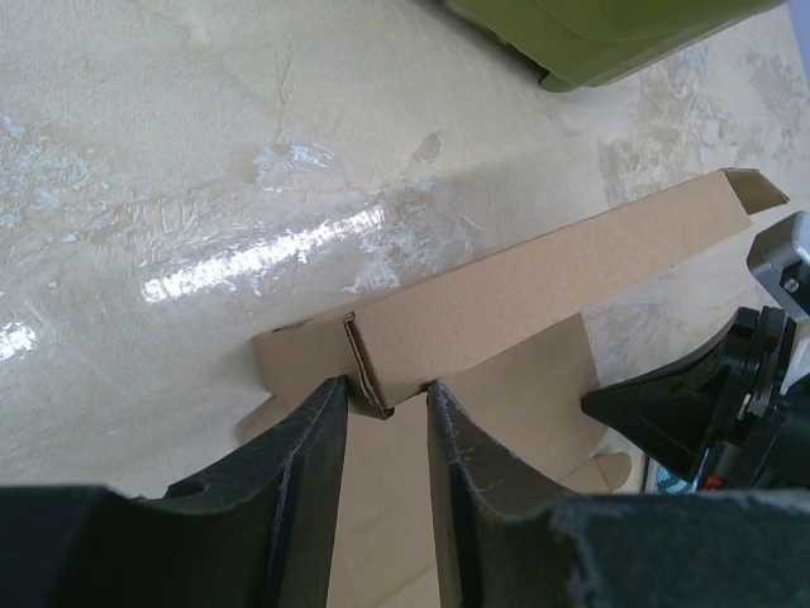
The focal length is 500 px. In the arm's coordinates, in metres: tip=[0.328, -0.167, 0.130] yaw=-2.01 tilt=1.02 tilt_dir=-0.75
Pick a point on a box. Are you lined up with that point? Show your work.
Box: at (494, 328)
Where the gripper would land if it went straight down: (385, 389)
Offset right in the image: about 0.031 m
Offset up in the image: about 0.019 m
Image right, in the arm's axes = (cos(yaw), sin(yaw)) = (cos(-2.01), sin(-2.01)) = (-0.425, -0.905)
Image up, in the arm's axes = (-sin(yaw), cos(yaw)) = (0.905, -0.425)
Move = offset right * image right + offset up * image up = 0.031 * (-0.425, -0.905) + 0.019 * (0.905, -0.425) = (0.004, -0.036) m
Target = tip + move = (0.328, -0.167) + (0.004, -0.036) = (0.332, -0.203) m
Distance to move = sqrt(0.004^2 + (-0.036)^2) = 0.036 m
Lined up (within 0.02 m)? 0.036 >= 0.02, so no
